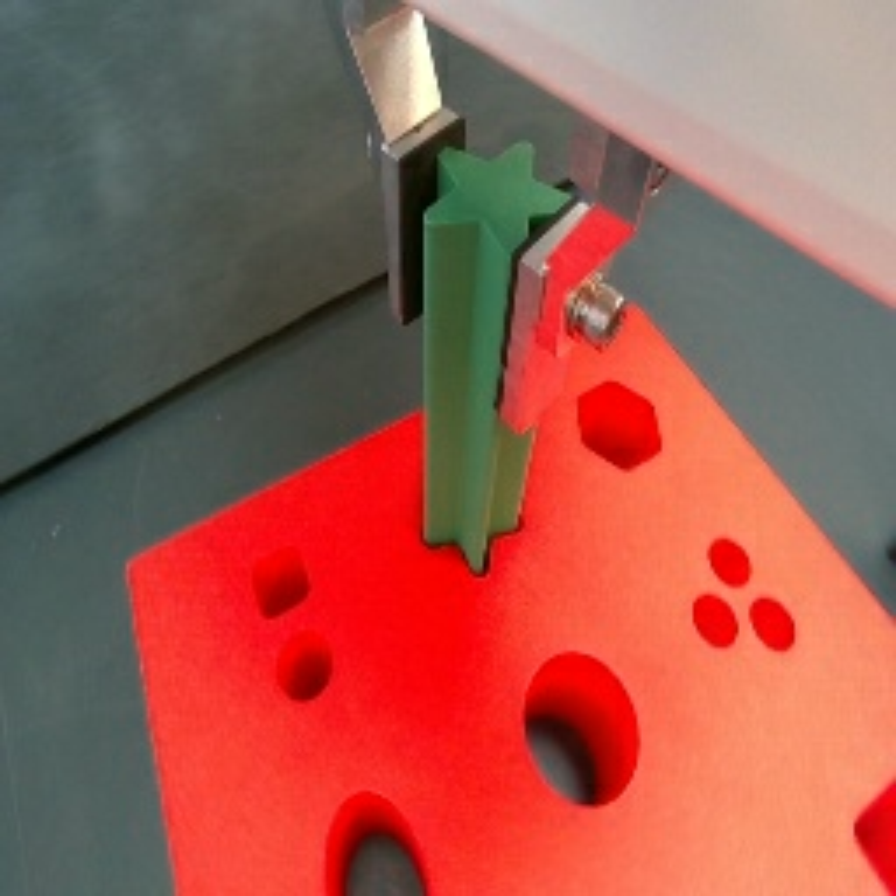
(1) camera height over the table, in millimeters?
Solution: 222 millimetres
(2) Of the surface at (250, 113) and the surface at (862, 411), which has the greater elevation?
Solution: the surface at (250, 113)
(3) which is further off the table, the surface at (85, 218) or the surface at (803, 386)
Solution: the surface at (85, 218)
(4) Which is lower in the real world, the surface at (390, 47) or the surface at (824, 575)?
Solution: the surface at (824, 575)
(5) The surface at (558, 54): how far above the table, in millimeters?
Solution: 186 millimetres
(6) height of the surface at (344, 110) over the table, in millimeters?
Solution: 64 millimetres
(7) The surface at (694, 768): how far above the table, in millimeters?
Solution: 52 millimetres
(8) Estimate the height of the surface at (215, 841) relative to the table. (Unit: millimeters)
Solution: 50 millimetres
